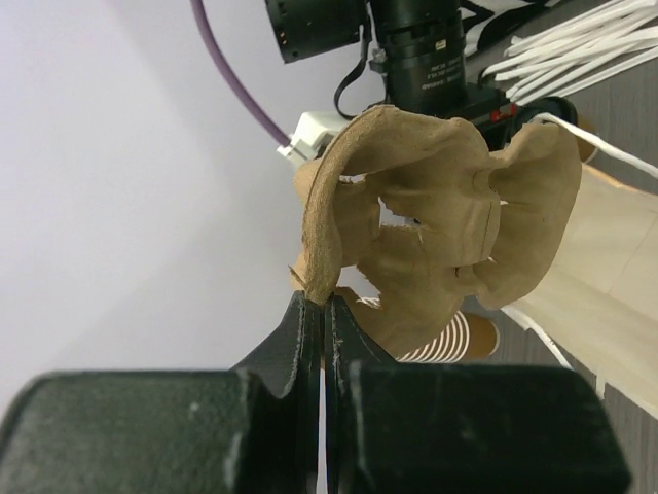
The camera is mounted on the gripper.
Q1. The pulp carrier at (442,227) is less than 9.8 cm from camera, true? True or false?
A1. false

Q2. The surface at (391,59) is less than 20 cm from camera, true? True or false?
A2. false

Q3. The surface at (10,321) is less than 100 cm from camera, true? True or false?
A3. true

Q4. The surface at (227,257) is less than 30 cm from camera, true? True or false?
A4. false

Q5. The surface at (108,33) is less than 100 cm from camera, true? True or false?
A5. true

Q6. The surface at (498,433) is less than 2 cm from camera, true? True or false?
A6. false

